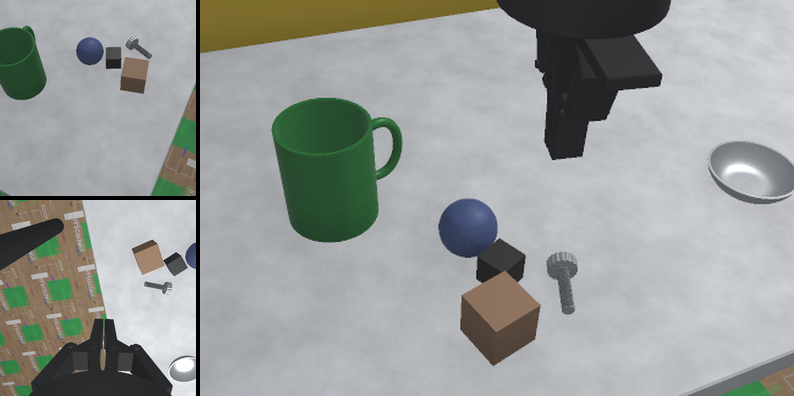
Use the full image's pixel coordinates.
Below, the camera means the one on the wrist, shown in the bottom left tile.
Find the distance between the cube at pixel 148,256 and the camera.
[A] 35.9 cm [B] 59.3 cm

A

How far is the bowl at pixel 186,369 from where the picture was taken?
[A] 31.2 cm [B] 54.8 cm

B

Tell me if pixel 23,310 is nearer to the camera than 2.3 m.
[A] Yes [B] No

A

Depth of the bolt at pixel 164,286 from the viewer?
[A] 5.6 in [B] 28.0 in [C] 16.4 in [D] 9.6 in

C

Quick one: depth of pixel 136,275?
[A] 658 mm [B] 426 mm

B

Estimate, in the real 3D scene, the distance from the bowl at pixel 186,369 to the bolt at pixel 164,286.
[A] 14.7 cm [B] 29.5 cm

B

